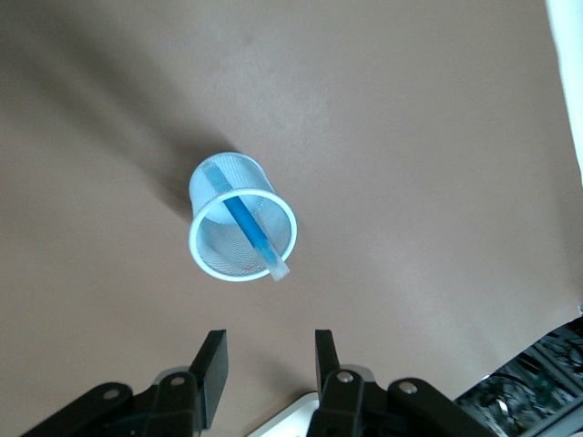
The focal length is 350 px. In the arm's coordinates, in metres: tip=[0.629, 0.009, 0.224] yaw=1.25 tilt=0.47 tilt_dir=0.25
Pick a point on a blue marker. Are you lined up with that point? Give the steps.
Blue marker: at (244, 218)
Spot straight below the gripper: (226, 196)
Gap right in the picture ≈ 0.012 m
Gap up in the picture ≈ -0.015 m
Picture right, in the arm's axes = (cos(yaw), sin(yaw)) = (cos(1.25), sin(1.25)) = (0.315, 0.949)
Picture up, in the arm's axes = (-sin(yaw), cos(yaw)) = (-0.949, 0.315)
Move = gap right * picture right + gap up * picture up = 0.012 * (0.315, 0.949) + (-0.015) * (-0.949, 0.315) = (0.018, 0.007) m
Target = tip + move = (0.629, 0.009) + (0.018, 0.007) = (0.647, 0.016) m
Length of the move = sqrt(0.018^2 + 0.007^2) = 0.019 m
Lined up (within 0.02 m)? 0.019 < 0.02, so yes
